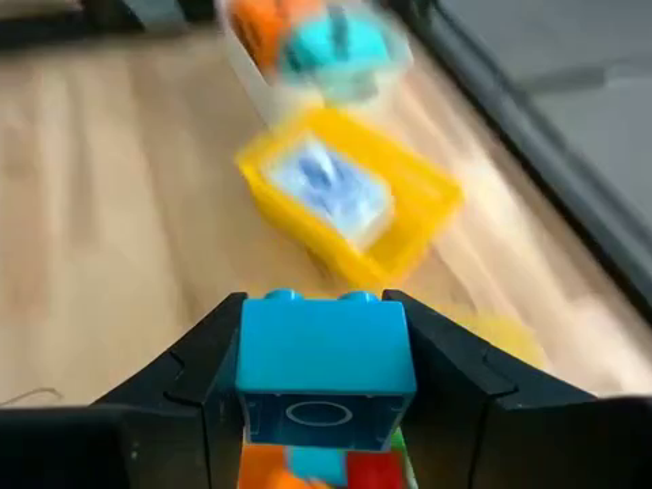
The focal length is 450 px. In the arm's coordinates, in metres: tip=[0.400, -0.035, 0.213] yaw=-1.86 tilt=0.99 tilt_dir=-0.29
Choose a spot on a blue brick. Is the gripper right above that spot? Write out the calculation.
Blue brick: pixel (322, 345)
Spot straight below the gripper: (298, 462)
Gap right in the image ≈ -0.003 m
Gap up in the image ≈ -0.015 m (measured in the arm's xy plane; from this camera angle, the point appears above the landing spot)
Image right, in the arm's axes = (cos(yaw), sin(yaw)) = (cos(-1.86), sin(-1.86)) = (-0.285, -0.958)
Image up, in the arm's axes = (-sin(yaw), cos(yaw)) = (0.958, -0.285)
Move = gap right × image right + gap up × image up = -0.003 × (-0.285, -0.958) + (-0.015) × (0.958, -0.285) = (-0.014, 0.007) m
Goal = tip + move = (0.400, -0.035) + (-0.014, 0.007) = (0.386, -0.028) m
Length of the move = √((-0.014)² + 0.007²) = 0.016 m
Lined up (within 0.02 m)? 0.016 < 0.02, so yes
